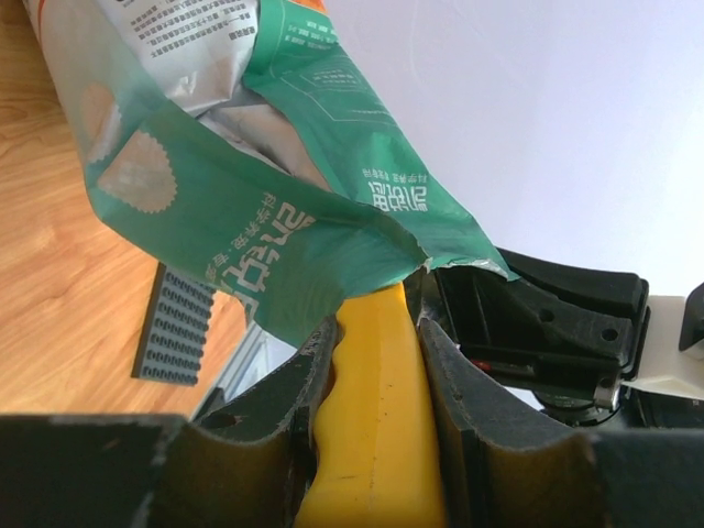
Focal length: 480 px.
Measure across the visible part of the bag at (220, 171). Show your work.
Actual span: about 14.1 cm
Edge pixels: (127, 238), (360, 73)
Span in pixels = sqrt((360 - 127)^2 + (238 - 73)^2) = 286 px
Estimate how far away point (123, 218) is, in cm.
21.9
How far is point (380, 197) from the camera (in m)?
0.198
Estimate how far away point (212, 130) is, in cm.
21.6
